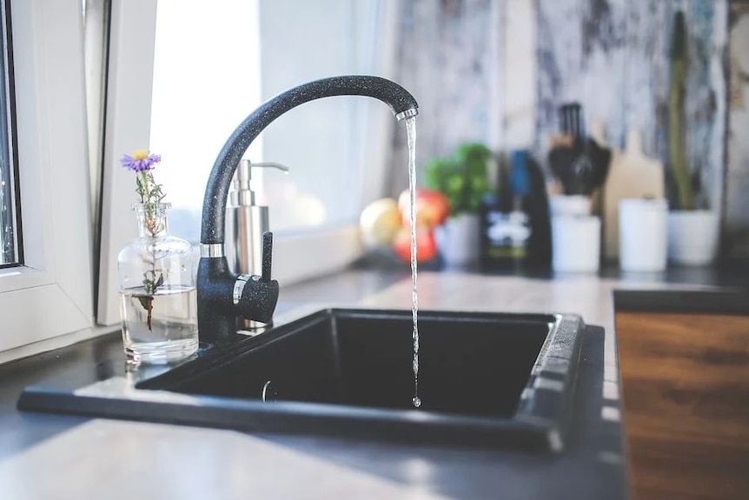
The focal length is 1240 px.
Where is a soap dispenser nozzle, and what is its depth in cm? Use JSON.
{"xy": [247, 225], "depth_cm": 140.2}
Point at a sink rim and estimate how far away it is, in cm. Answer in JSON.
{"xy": [335, 416], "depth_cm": 106.0}
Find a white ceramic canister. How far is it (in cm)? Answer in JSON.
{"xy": [642, 234], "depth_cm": 197.3}
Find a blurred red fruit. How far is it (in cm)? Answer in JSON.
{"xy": [425, 208], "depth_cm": 209.9}
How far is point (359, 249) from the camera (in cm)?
218.4
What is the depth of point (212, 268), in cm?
130.8
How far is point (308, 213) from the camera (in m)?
1.998
